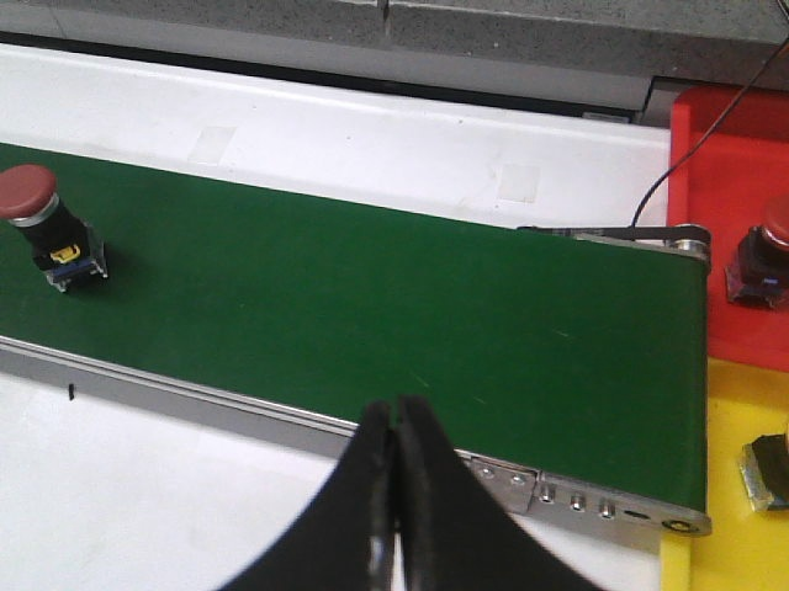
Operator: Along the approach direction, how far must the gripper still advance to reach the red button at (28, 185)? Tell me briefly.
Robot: The axial distance from the jaws to the red button at (28, 185) is 8.9 in.
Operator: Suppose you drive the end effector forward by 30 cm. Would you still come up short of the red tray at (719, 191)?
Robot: Yes.
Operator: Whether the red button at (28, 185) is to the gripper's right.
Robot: No.
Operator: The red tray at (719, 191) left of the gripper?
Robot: No.
